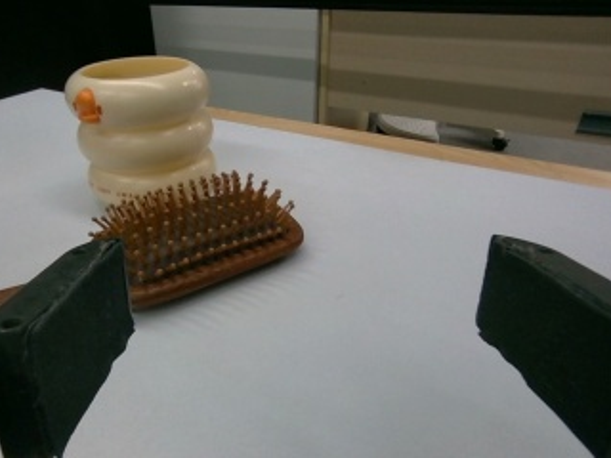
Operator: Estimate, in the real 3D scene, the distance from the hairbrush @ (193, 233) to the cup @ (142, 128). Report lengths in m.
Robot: 0.091
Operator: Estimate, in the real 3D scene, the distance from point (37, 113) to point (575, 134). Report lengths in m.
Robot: 1.372
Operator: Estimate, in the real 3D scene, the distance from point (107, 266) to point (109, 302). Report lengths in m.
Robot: 0.007
